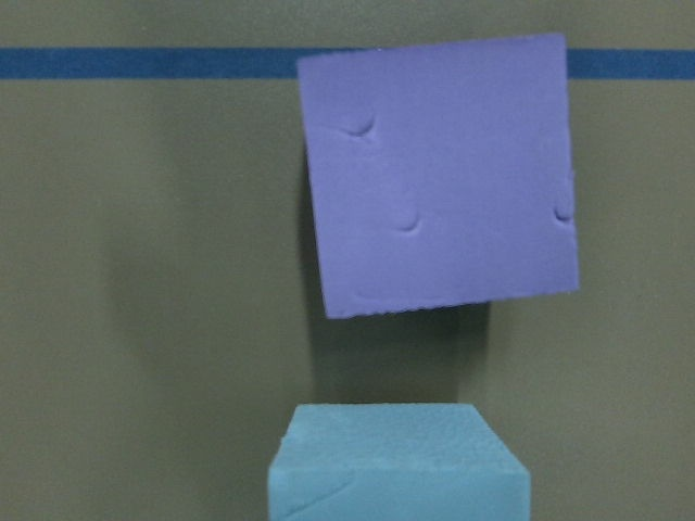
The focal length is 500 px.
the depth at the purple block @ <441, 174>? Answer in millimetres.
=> 116
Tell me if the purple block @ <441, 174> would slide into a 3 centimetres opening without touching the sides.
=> No.
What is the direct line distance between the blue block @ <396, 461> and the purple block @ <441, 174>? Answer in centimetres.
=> 6.7
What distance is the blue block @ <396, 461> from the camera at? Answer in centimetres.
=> 11.4
